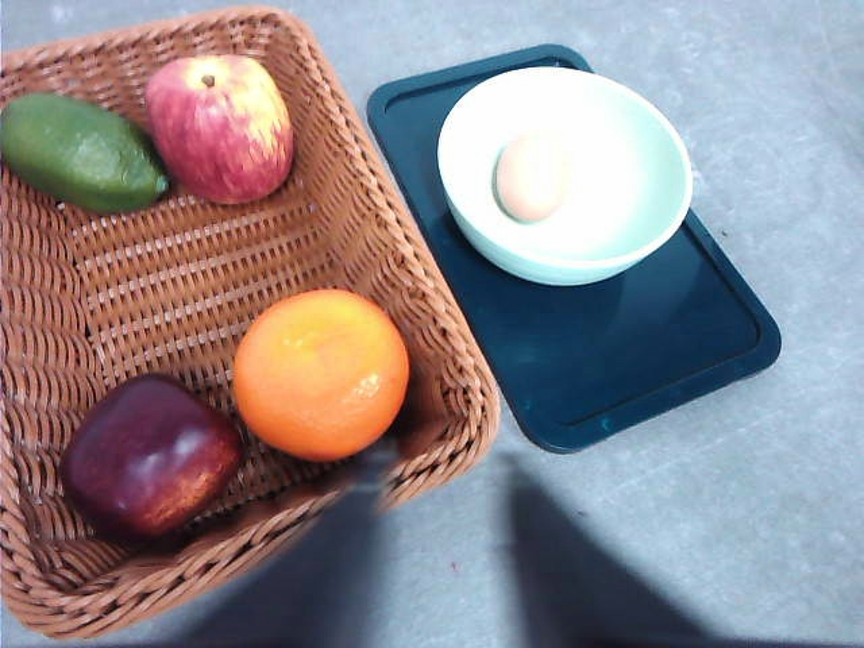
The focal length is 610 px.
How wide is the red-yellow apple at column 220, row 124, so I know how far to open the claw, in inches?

2.7 inches.

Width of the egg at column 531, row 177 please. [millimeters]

46 millimeters.

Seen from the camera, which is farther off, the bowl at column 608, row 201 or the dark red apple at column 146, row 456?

The bowl.

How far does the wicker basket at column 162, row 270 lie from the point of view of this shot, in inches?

13.1 inches.

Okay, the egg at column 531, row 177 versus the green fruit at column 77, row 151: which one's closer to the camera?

The green fruit.

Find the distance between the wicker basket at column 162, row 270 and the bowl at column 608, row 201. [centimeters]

25.9 centimeters.

